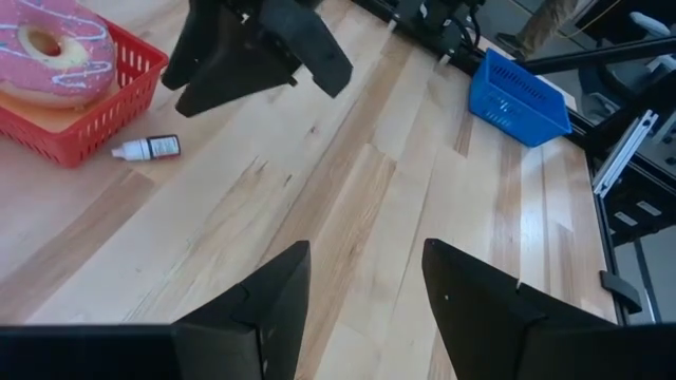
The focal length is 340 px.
If objects were handed over in order from the top of the image to the bottom, which of the pink-iced donut or the small bottle at <158, 147> would be handed over last? Answer: The small bottle
Is a leftward sweep from the image centre the one that risks meeting the pink-iced donut? Answer: Yes
Sorting detections by x ascending, would the pink-iced donut come after or before an object sitting exactly at the image centre? Answer: Before
